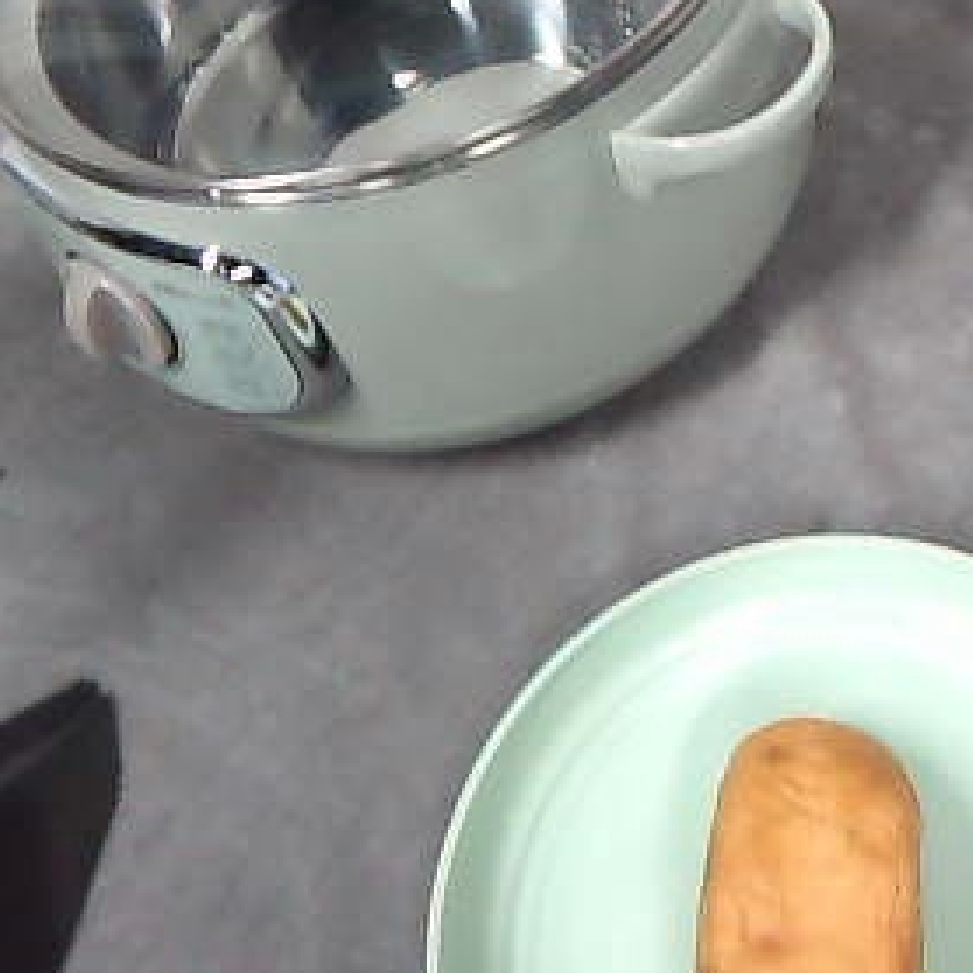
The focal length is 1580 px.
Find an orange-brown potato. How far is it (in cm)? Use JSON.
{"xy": [813, 939], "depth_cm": 35.1}
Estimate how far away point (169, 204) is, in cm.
40.8
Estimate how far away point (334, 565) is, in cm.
49.1
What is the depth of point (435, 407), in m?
0.458
